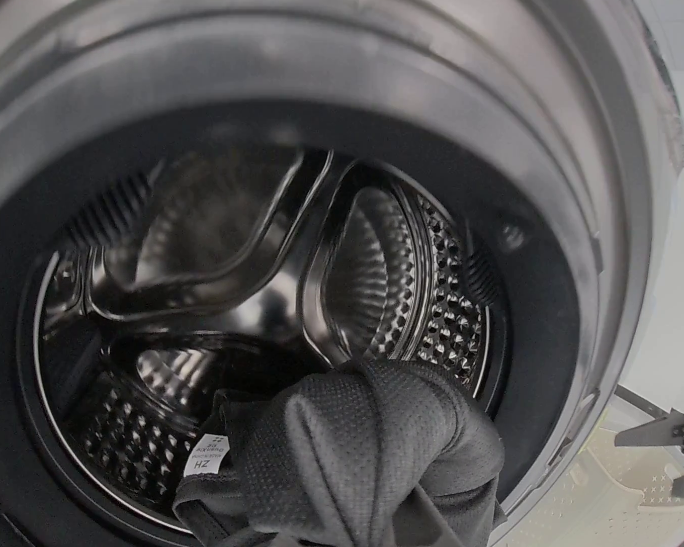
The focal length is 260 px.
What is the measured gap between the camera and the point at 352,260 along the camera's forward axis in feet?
1.244

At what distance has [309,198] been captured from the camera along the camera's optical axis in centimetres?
33.1

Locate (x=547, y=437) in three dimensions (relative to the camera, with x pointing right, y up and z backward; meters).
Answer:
(0.125, -0.096, -0.110)

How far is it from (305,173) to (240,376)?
0.951 ft

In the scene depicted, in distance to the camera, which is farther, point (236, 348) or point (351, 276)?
point (351, 276)

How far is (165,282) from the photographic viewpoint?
297 mm

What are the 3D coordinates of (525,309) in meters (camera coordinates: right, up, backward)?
(0.093, -0.016, -0.113)

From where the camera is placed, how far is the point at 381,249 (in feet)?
1.294

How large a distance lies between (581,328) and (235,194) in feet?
1.147

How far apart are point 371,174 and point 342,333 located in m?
0.234

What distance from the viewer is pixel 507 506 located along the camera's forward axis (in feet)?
0.427

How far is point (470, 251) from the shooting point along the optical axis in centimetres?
12.8

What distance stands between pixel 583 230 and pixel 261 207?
0.317 meters

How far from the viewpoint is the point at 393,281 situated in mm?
404

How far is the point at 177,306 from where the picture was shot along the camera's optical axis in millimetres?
302

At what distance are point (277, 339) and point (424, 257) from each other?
0.242 metres

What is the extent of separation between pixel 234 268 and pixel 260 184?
0.365 feet

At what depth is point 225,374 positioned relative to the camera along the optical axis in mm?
337

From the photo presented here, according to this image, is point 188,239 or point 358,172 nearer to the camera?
point 188,239

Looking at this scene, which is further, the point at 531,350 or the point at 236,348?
the point at 236,348

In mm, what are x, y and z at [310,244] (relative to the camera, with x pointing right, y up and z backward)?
(-40, 37, -330)
